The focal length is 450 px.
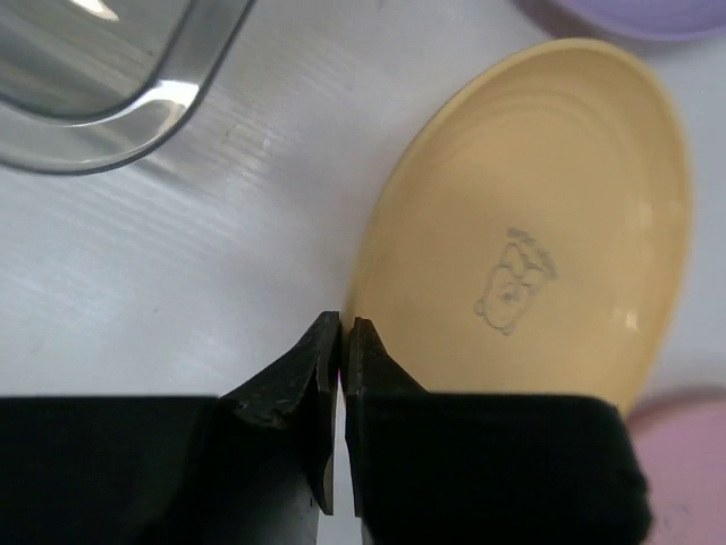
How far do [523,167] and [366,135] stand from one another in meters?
0.070

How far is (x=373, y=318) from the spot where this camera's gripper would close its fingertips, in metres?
0.032

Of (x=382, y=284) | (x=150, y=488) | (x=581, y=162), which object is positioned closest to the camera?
(x=150, y=488)

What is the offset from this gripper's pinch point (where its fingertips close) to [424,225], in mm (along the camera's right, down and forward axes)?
(32, -38, 35)

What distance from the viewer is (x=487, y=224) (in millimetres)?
198

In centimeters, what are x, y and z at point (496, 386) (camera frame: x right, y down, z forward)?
(6.6, 5.4, 22.0)

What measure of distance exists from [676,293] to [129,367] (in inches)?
10.71

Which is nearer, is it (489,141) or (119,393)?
(489,141)

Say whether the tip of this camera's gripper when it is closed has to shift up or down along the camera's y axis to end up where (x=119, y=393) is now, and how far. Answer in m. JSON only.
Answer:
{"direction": "down", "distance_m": 0.038}

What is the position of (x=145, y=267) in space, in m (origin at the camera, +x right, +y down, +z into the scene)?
(-0.096, -0.004, 0.197)

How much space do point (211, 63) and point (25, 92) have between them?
2.88 inches

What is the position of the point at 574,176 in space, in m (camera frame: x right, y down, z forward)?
(0.098, -0.046, 0.205)

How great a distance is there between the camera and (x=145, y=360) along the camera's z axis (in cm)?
20.7

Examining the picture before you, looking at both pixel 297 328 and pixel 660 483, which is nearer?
pixel 297 328

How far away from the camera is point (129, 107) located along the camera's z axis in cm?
18.1

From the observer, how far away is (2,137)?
0.177m

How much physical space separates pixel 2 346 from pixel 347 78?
193 millimetres

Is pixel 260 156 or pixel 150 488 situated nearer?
pixel 150 488

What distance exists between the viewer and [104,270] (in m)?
0.195

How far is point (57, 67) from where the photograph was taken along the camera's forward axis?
6.85 inches

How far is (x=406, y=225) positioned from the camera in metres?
0.180

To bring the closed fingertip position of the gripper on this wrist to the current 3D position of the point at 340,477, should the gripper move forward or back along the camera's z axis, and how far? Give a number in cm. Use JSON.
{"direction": "back", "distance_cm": 9.5}

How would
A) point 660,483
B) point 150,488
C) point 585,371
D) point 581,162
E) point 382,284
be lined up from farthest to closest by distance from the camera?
point 660,483 > point 585,371 > point 581,162 > point 382,284 > point 150,488

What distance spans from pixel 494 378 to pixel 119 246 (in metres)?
0.184

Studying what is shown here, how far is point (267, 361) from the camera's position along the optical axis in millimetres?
215

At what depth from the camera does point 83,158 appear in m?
0.183

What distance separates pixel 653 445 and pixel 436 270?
18.8 cm
